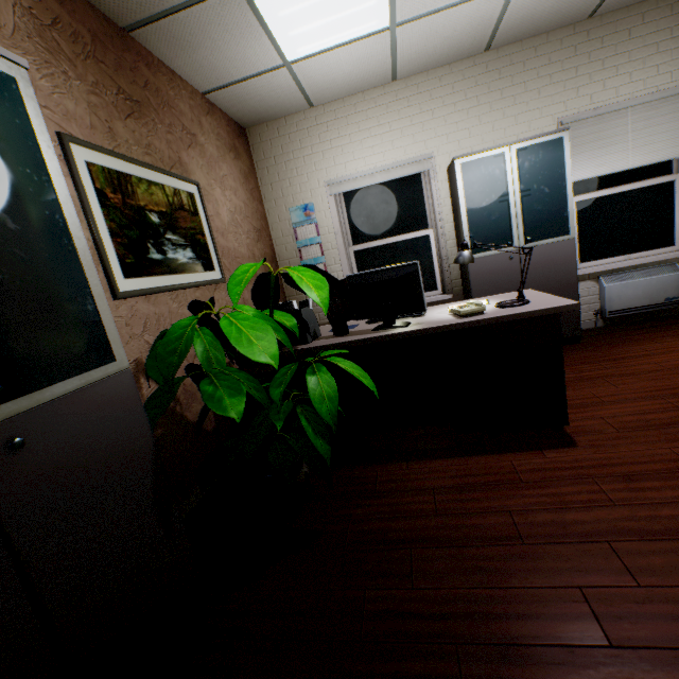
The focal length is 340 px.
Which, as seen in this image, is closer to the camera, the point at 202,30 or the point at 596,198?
the point at 202,30

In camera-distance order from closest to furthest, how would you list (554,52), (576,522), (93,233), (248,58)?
(576,522)
(93,233)
(248,58)
(554,52)

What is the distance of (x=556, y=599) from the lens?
50.1 inches

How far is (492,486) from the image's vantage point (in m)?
1.92

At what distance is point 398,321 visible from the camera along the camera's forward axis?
2438 mm

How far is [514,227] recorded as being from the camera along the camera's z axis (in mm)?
3605

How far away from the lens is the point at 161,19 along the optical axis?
240cm

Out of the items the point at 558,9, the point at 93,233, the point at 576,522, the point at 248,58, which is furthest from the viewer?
the point at 558,9

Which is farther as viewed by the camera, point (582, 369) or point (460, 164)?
point (460, 164)

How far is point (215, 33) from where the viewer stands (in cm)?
263

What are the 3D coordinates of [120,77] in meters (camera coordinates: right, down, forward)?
(-1.49, -1.78, 2.30)

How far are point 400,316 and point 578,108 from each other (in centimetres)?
336

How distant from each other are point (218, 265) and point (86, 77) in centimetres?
146

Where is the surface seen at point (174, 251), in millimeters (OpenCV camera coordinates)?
(-1237, -656, 2545)

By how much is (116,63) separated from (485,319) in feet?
9.78

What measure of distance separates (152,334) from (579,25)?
5.12 meters

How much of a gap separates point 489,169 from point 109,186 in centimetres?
339

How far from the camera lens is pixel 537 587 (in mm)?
1332

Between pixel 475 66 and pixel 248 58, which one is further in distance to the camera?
pixel 475 66

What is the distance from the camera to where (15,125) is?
1055 millimetres

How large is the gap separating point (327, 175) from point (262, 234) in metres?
1.11

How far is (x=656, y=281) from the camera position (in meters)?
3.87

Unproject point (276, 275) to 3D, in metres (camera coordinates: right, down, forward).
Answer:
(-0.35, -0.35, 1.86)
